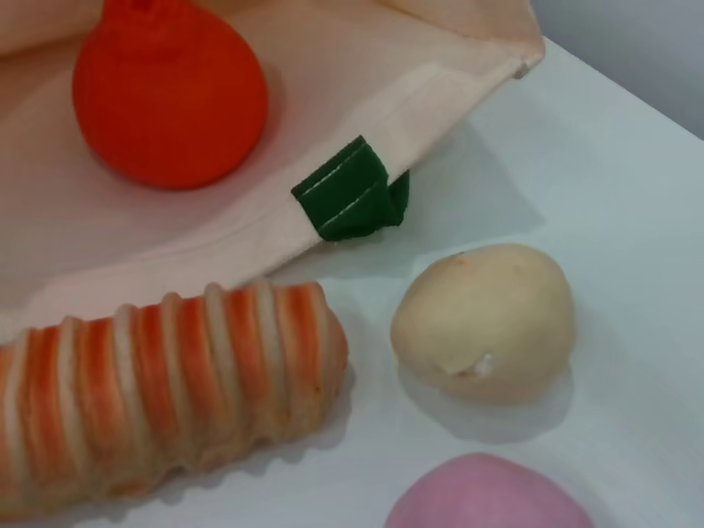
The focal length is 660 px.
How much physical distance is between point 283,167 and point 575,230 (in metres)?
0.131

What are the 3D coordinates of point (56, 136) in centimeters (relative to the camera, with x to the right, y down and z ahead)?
(-14.5, -6.2, 32.3)

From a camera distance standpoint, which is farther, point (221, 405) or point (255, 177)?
point (255, 177)

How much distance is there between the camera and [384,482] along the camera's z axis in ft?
0.707

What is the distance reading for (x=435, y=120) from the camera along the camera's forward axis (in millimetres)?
273

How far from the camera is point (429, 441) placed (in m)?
0.224

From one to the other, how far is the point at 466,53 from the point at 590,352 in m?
0.134

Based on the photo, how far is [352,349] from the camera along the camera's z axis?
0.819 ft

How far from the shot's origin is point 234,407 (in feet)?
0.680

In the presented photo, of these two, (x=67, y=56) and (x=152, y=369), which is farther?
(x=67, y=56)

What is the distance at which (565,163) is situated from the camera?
31.6 centimetres

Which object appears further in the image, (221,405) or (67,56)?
(67,56)

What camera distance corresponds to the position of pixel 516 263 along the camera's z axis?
0.708 feet

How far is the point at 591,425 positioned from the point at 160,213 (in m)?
0.194

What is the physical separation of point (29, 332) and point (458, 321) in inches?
5.39

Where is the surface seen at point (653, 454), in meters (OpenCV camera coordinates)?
(0.096, 0.062, 0.220)

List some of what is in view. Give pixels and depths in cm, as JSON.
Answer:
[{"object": "orange", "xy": [171, 92], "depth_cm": 27.7}]

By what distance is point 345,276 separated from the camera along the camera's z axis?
274mm
